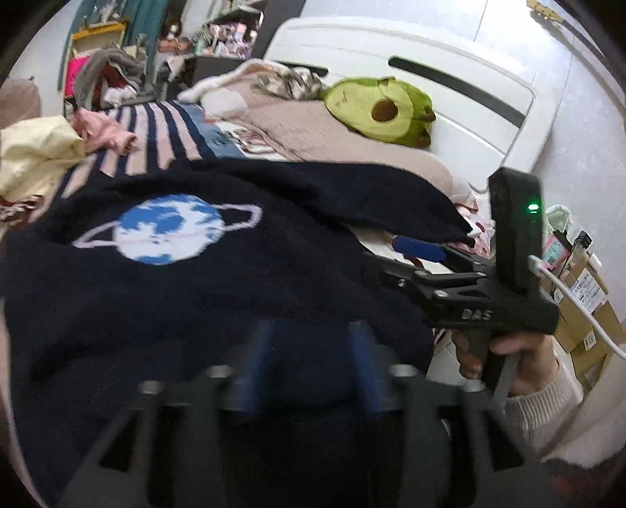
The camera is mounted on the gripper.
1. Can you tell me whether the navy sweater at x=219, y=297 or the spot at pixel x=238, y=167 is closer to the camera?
navy sweater at x=219, y=297
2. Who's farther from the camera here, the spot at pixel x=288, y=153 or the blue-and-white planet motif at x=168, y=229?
spot at pixel x=288, y=153
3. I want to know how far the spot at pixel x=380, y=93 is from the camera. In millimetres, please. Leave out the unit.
566
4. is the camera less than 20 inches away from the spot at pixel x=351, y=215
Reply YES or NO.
YES.
